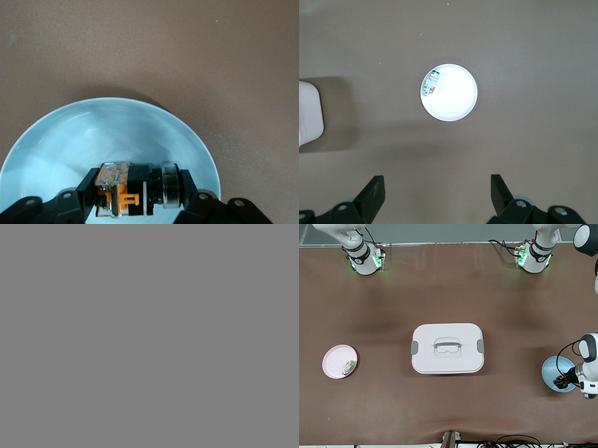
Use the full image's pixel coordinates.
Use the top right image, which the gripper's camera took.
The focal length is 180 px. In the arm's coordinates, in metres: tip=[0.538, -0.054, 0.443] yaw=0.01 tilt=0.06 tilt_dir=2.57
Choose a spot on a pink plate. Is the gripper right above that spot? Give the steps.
Pink plate: pixel (455, 100)
Spot straight below the gripper: (452, 120)
Error right in the image ≈ 0.011 m
Error up in the image ≈ 0.065 m
Image right, in the arm's axes = (cos(yaw), sin(yaw)) = (cos(0.01), sin(0.01)) = (1.000, 0.010)
Image up, in the arm's axes = (-sin(yaw), cos(yaw)) = (-0.010, 1.000)
Move = error right · image right + error up · image up = 0.011 · (1.000, 0.010) + 0.065 · (-0.010, 1.000) = (0.010, 0.065) m
New position = tip + move = (0.538, -0.054) + (0.010, 0.065) = (0.548, 0.011) m
Distance to move = √(0.010² + 0.065²) = 0.066 m
Lined up (within 0.02 m)? 0.066 ≥ 0.02, so no
